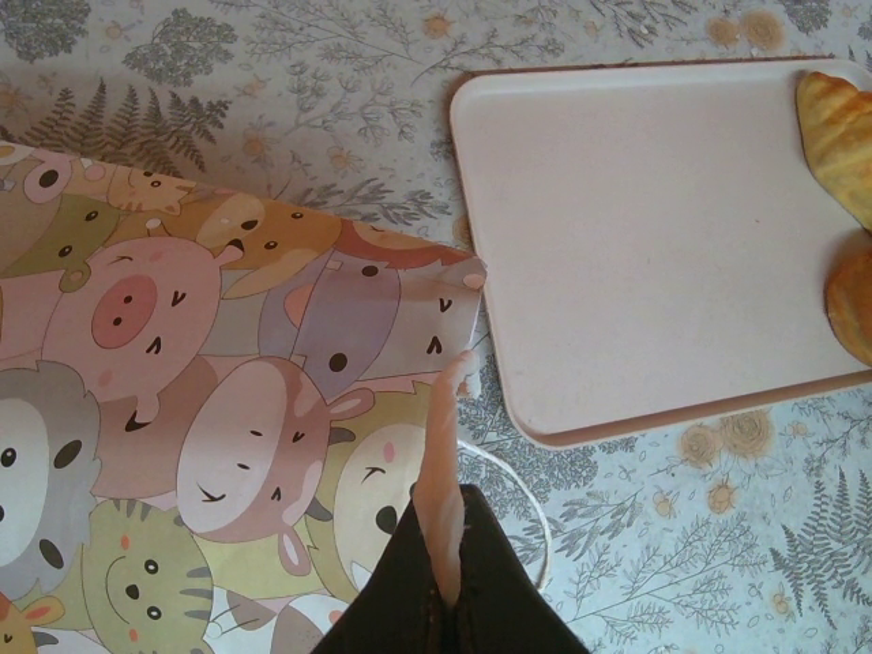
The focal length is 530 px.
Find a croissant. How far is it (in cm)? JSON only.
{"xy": [834, 109], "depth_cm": 40.9}
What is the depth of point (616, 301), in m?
0.381
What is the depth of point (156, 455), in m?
0.150
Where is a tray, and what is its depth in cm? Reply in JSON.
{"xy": [658, 235], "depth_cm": 39.7}
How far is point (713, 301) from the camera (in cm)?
39.4
